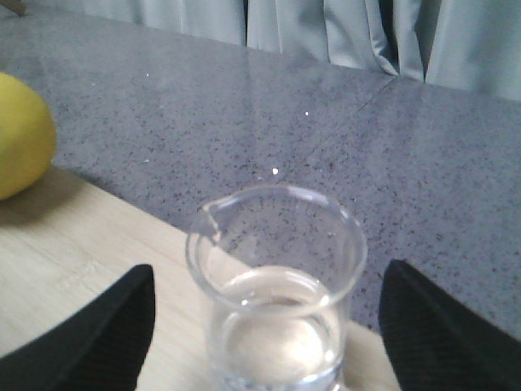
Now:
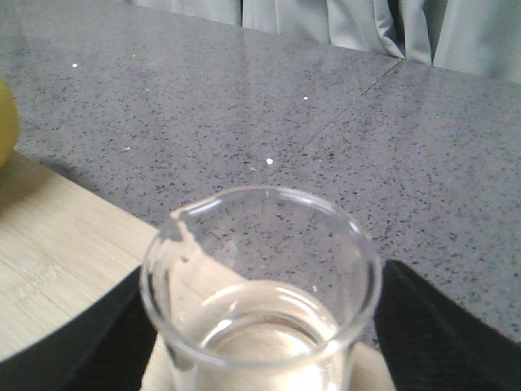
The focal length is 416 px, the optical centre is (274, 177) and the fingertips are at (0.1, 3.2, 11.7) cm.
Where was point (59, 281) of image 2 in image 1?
[97, 274]
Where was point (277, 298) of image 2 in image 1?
[285, 279]
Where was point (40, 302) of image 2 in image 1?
[83, 292]
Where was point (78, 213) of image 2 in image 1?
[110, 217]
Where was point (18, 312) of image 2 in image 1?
[65, 301]
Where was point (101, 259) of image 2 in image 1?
[131, 254]
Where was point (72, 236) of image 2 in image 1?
[105, 236]
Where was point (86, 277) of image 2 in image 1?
[120, 270]
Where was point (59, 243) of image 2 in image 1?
[95, 242]
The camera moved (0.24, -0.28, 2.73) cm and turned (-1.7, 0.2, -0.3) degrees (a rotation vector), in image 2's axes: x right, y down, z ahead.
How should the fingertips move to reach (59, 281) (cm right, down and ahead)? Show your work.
Same point in image 1: (97, 274)
Lens distortion: small
Corrected for the turn = (97, 274) rotated by (1.7, -0.2, 0.3) degrees = (96, 260)
Parallax in x = 96 - 59 = 37 px
Pixels from centre = 96 - 274 = -178 px
Depth = (focal length · move right - pixels from centre · move ahead) / parallax = (416 · 0.24 - (-178) · 2.73) / 37 = (99.84 - (-485.94)) / 37 = 585.78 / 37 = 15.8 cm
Right of the camera = (x - centre x) · depth / focal length = (59 - 274) · 15.8 / 416 = -8.2 cm
Down from the camera = (y - centre y) · depth / focal length = (281 - 177) · 15.8 / 416 = 4.0 cm
Offset = (right, down, depth) - fingertips = (-8.2, 4.0, 15.8) - (0.1, 3.2, 11.7) = (-8.3, 0.8, 4.1) cm
Would closing now pinch that exact spot? no
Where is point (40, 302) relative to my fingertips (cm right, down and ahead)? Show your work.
Same point in image 1: (83, 292)
Lens distortion: small
Corrected for the turn = (83, 292) rotated by (1.7, -0.2, 0.3) degrees = (82, 278)
Parallax in x = 82 - 40 = 42 px
Pixels from centre = 82 - 274 = -192 px
Depth = (focal length · move right - pixels from centre · move ahead) / parallax = (416 · 0.24 - (-192) · 2.73) / 42 = (99.84 - (-524.16)) / 42 = 624 / 42 = 14.9 cm
Right of the camera = (x - centre x) · depth / focal length = (40 - 274) · 14.9 / 416 = -8.4 cm
Down from the camera = (y - centre y) · depth / focal length = (302 - 177) · 14.9 / 416 = 4.5 cm
Offset = (right, down, depth) - fingertips = (-8.4, 4.5, 14.9) - (0.1, 3.2, 11.7) = (-8.5, 1.3, 3.2) cm
Would closing now pinch that exact spot? no
